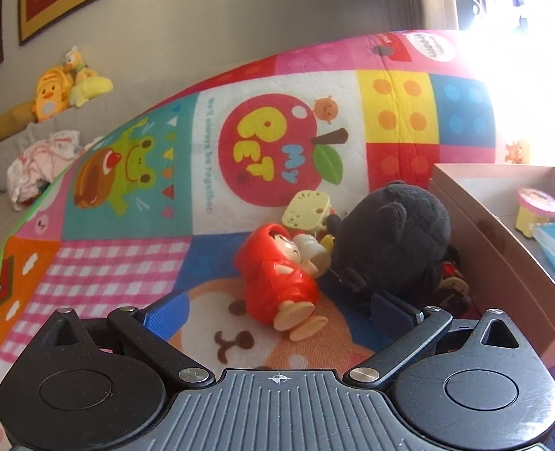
Estimate how far from the lens the box wall at <489, 244> is. I need it in centimeters.
16
Estimate how far from the lens the black plush at <393, 232> is. I need it in centimeters.
16
Estimate how far from the lens the point at <72, 58> is. I need it in centimeters.
92
Estimate how far from the lens the pale yellow toy at <306, 207> is. I need it in centimeters.
29
